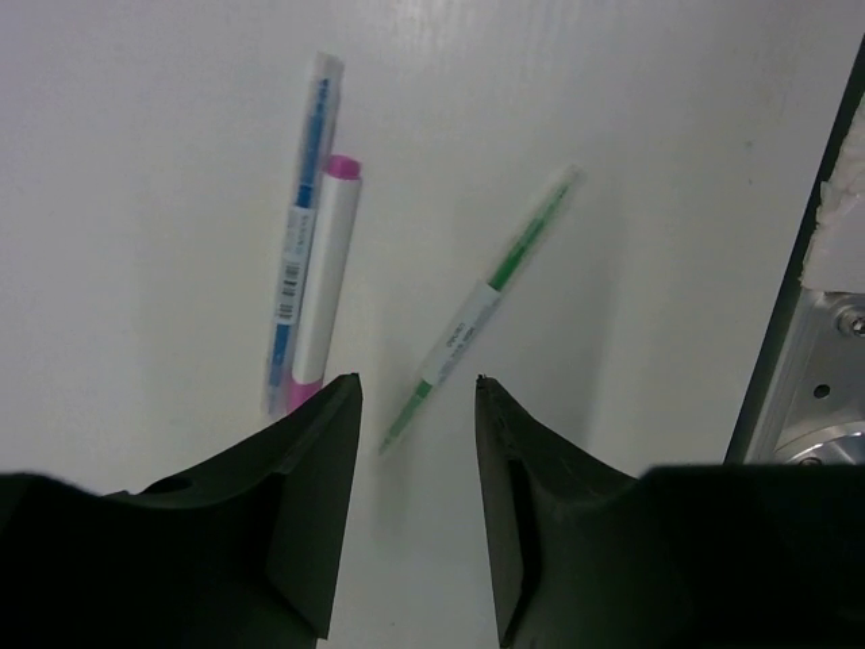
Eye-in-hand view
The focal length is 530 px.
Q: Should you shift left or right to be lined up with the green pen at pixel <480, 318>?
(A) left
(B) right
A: B
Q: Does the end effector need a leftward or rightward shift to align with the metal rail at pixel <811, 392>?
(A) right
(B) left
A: A
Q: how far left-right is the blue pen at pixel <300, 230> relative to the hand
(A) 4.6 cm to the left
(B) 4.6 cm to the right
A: A
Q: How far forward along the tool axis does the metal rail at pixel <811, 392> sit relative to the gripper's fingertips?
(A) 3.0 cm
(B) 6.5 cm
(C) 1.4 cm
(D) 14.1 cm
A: A
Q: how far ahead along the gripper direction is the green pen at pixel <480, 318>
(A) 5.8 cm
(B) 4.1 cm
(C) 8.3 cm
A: A
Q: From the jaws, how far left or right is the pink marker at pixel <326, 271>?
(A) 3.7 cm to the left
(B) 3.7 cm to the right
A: A
